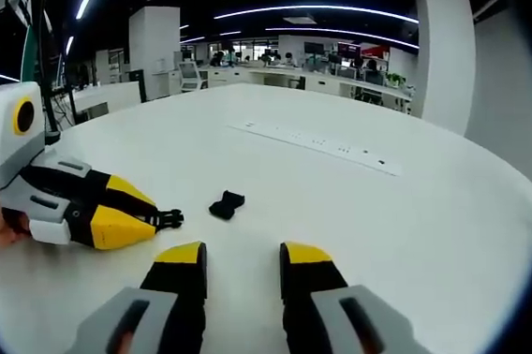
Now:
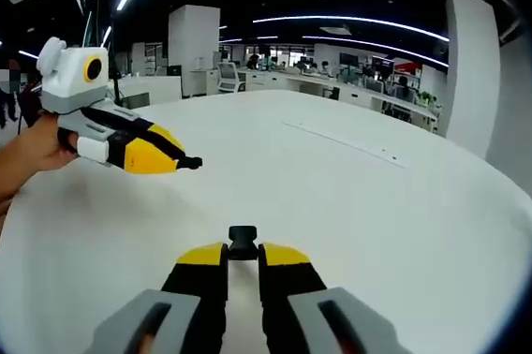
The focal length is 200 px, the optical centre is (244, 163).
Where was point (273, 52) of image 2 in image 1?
[236, 48]
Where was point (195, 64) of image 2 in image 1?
[157, 66]
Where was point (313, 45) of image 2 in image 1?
[277, 37]
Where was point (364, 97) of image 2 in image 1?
[332, 84]
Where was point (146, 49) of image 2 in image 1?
[110, 56]
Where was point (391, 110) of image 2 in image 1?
[361, 95]
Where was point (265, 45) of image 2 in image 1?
[228, 41]
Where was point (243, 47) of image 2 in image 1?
[206, 45]
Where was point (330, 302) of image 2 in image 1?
on the gripper
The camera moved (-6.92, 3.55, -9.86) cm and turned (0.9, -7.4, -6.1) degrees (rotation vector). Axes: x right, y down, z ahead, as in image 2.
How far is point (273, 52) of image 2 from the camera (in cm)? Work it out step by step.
Match in image 1: (236, 48)
Lens distortion: too large to triangulate
Depth ≈ 520.3 cm
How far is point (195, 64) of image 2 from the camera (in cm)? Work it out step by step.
Match in image 1: (157, 66)
Lens distortion: too large to triangulate
Depth ≈ 428.0 cm
